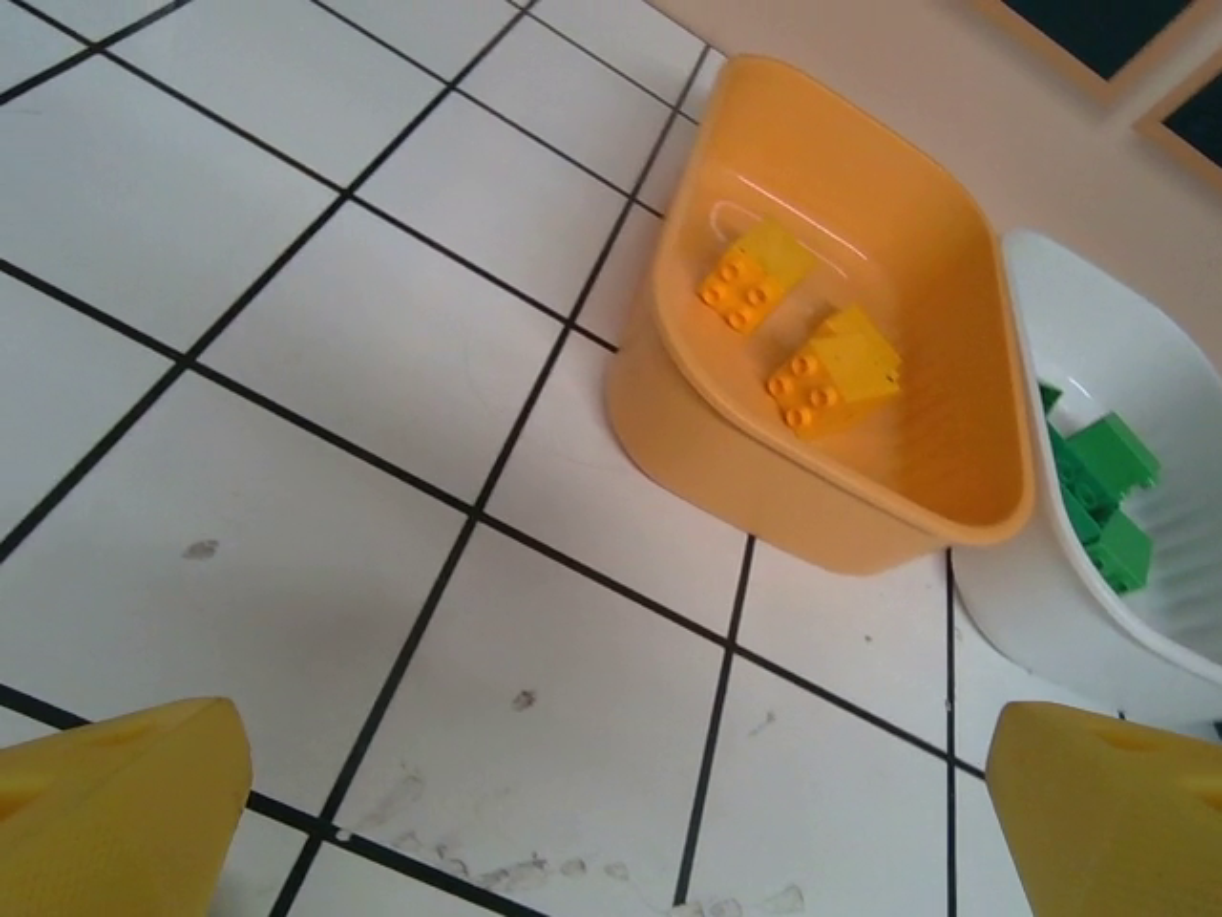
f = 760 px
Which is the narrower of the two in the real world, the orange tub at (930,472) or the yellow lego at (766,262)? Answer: the yellow lego
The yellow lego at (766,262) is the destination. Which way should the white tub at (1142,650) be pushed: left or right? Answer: left
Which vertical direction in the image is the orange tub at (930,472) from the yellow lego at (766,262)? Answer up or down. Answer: down
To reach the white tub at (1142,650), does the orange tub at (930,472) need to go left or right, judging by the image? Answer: right
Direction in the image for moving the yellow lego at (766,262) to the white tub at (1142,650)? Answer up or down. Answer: down
